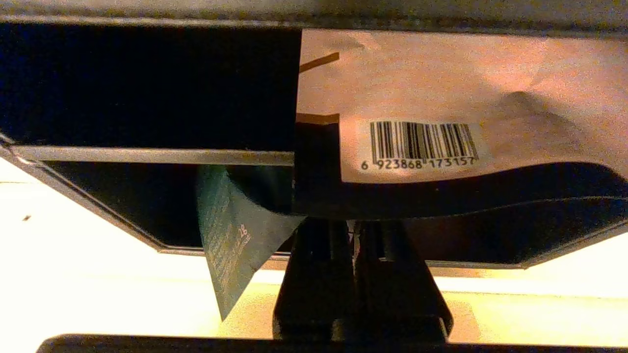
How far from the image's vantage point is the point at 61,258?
192 mm

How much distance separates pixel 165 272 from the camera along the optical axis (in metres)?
0.187

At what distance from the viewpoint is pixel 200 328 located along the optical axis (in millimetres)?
168

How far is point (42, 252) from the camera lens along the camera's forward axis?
194mm

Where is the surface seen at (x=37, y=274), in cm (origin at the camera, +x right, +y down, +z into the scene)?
(-16.6, 6.1, 18.6)

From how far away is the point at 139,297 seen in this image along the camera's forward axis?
0.178 m

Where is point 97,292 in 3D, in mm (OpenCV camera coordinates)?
(-126, 69, 180)

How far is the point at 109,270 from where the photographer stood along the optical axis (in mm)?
188

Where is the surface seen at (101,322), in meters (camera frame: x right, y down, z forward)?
(-0.116, 0.081, 0.169)

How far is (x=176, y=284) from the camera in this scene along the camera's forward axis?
183 mm

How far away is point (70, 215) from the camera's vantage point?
0.212m

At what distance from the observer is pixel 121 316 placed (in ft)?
0.560
